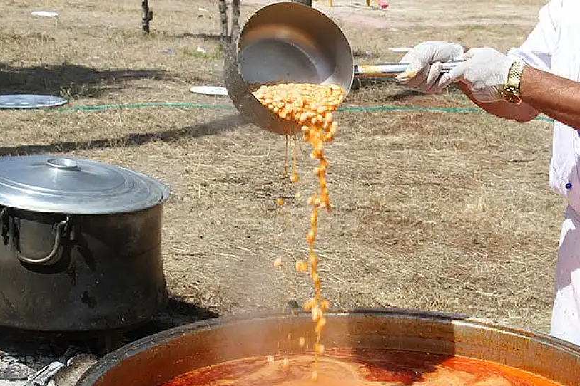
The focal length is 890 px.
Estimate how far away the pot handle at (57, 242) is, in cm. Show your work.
Opposite edges: (8, 230), (70, 230)
True size: about 23.6 cm
Size in pixels = 70 - 8 = 62 px
Depth = focal length * true size / size in pixels = 890 * 23.6 / 62 = 338.8 cm
